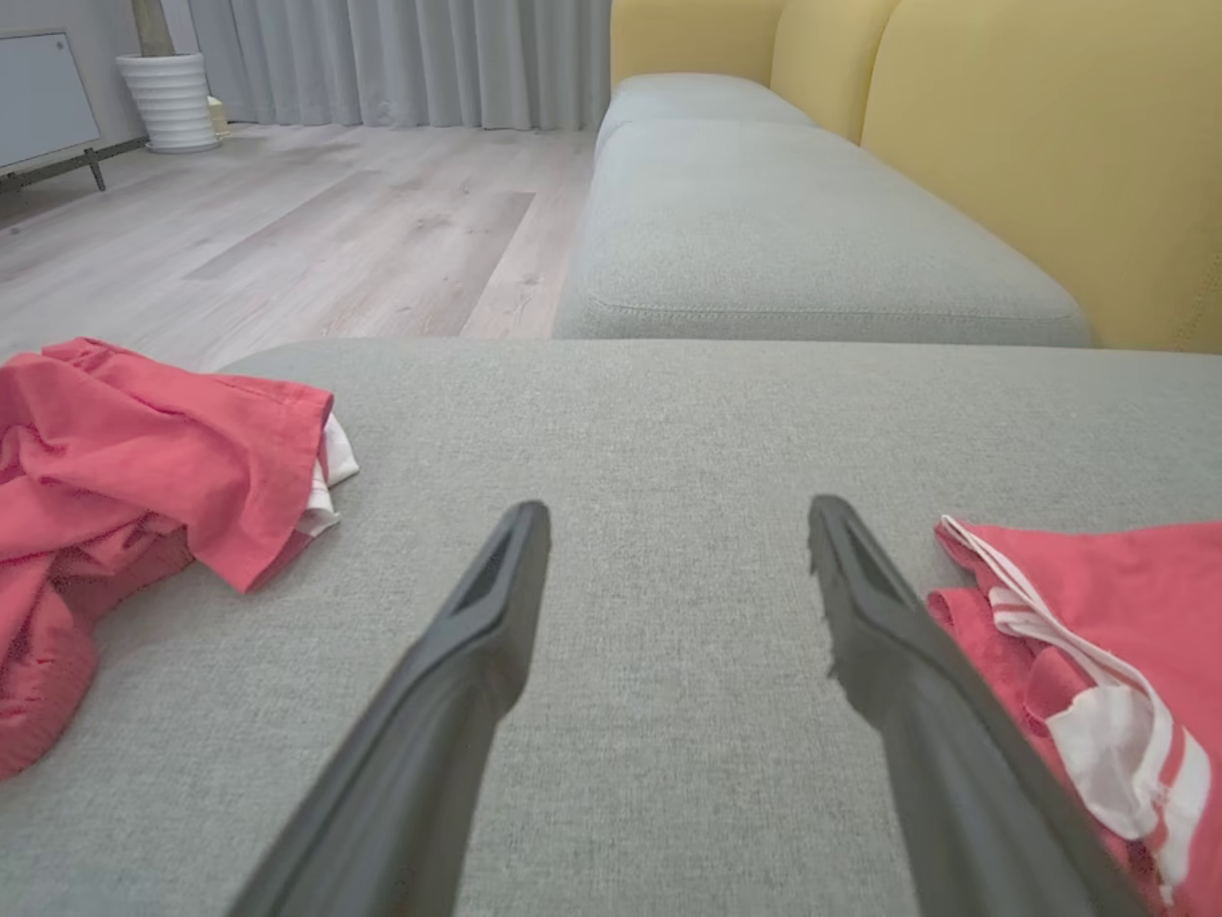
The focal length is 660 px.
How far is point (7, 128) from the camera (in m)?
1.792
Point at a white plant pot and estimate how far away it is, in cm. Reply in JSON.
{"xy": [164, 78], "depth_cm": 260.1}
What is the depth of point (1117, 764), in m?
0.165
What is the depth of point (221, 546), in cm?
25.7
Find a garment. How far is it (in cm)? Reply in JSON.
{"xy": [116, 464], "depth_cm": 24.2}
